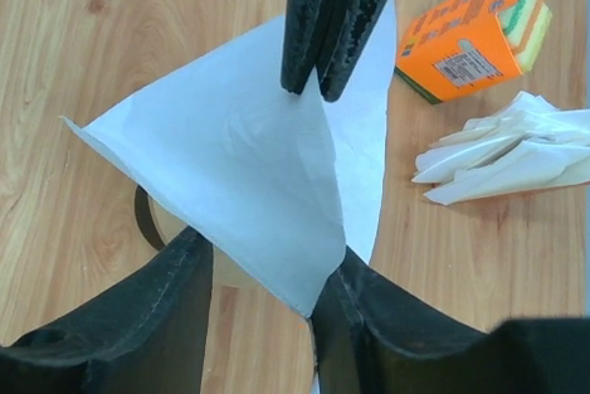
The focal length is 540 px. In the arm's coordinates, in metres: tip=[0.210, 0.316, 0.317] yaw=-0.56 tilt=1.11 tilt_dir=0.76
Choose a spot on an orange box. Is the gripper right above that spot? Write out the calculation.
Orange box: pixel (456, 57)
Going straight down, the gripper lands at: (242, 239)
Gap right in the image ≈ 0.300 m
Gap up in the image ≈ 0.180 m
Image right, in the arm's axes = (cos(yaw), sin(yaw)) = (cos(-0.56), sin(-0.56)) = (0.847, -0.531)
Image up, in the arm's axes = (-sin(yaw), cos(yaw)) = (0.531, 0.847)
Move = gap right · image right + gap up · image up = 0.300 · (0.847, -0.531) + 0.180 · (0.531, 0.847) = (0.350, -0.007) m
Target = tip + move = (0.210, 0.316) + (0.350, -0.007) = (0.560, 0.309) m
Distance to move = √(0.350² + (-0.007)²) = 0.350 m
Lined up (within 0.02 m)? 0.350 ≥ 0.02, so no
